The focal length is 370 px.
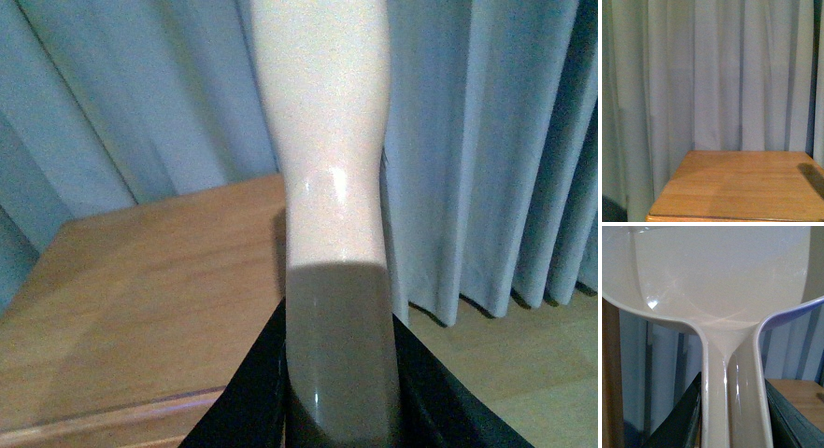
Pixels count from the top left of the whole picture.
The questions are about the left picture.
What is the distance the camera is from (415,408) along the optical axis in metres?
0.07

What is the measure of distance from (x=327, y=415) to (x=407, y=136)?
25.92 inches

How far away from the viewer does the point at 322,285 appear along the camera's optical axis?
0.249ft

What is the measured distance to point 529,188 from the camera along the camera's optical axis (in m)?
0.73

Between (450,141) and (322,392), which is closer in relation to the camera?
(322,392)

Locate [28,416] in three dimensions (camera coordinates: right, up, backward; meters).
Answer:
(-0.293, -0.204, -0.400)

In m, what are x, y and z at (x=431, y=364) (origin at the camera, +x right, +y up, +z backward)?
(0.026, -0.027, -0.073)

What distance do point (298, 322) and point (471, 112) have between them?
0.64 m

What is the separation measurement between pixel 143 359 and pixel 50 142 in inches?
16.67

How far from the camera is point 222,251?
1.856ft

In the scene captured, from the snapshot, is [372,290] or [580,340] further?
[580,340]

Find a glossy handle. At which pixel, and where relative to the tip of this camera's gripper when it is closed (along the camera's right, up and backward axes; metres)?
[327,140], offset (-0.001, 0.043, 0.012)

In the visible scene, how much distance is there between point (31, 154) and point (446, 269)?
2.852ft

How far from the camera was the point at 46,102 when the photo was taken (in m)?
0.58

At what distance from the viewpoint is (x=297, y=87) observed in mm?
93

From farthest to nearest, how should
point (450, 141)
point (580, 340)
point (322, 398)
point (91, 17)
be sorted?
point (580, 340), point (450, 141), point (91, 17), point (322, 398)

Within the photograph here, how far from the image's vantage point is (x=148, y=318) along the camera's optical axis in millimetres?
482

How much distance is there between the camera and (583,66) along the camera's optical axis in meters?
0.58
